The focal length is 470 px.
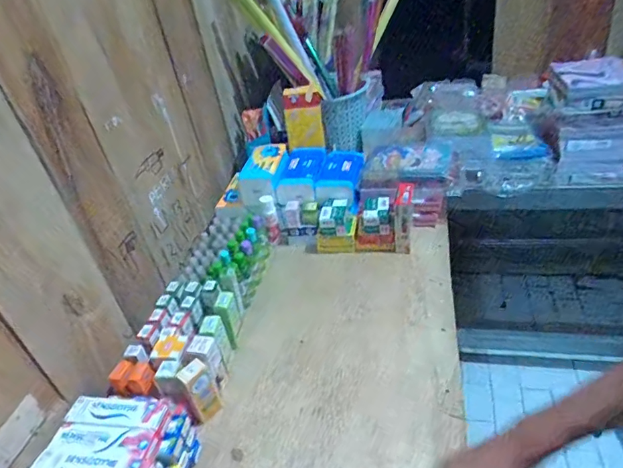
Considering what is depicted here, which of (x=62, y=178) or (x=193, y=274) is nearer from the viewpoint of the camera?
(x=62, y=178)

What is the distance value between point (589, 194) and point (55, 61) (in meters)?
1.329

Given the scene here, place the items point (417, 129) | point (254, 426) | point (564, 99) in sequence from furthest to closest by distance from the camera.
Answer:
point (417, 129) > point (564, 99) > point (254, 426)

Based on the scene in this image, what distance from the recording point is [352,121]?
58.58 inches

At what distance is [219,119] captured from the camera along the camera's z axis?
1.458 meters

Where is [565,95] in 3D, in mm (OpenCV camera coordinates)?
(683, -372, 1267)

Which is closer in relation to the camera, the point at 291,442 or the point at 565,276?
the point at 291,442

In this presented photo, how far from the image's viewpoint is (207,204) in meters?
1.323

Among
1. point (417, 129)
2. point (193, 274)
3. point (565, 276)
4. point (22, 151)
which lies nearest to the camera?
point (22, 151)

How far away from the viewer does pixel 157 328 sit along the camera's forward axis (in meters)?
0.917

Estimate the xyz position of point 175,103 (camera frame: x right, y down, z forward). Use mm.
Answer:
(-347, -334, 1207)

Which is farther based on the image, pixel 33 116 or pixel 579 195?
pixel 579 195

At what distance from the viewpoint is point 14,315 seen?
71.9cm

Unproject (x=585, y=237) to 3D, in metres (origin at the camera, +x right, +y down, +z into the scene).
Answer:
(0.911, 0.012, 1.569)

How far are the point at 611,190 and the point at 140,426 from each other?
1.305m

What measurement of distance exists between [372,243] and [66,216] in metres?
0.645

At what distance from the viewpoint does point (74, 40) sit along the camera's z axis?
84.9cm

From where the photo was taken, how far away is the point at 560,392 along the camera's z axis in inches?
65.17

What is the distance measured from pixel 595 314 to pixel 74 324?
1917mm

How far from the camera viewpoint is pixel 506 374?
1.692m

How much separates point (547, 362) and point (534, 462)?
1383 mm

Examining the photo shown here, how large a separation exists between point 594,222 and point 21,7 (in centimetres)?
153.9

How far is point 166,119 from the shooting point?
116.0 centimetres
